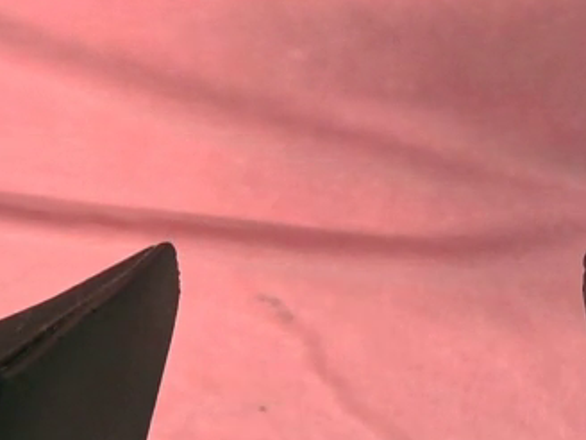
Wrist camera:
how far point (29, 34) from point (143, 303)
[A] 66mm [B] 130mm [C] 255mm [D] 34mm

B

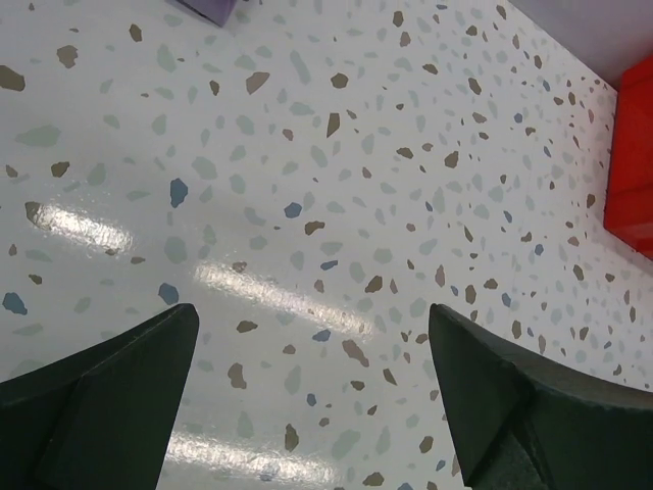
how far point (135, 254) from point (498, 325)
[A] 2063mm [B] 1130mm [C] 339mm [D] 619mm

C

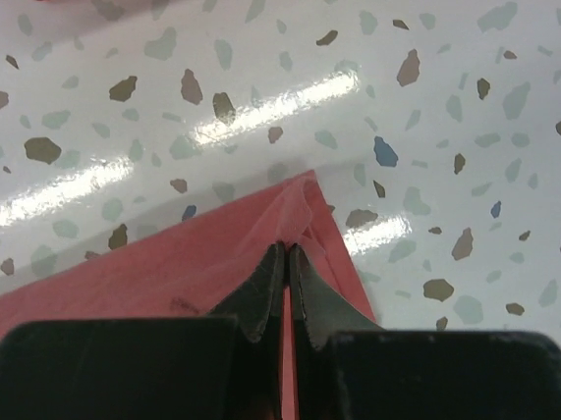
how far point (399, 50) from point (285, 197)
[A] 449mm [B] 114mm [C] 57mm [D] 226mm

B

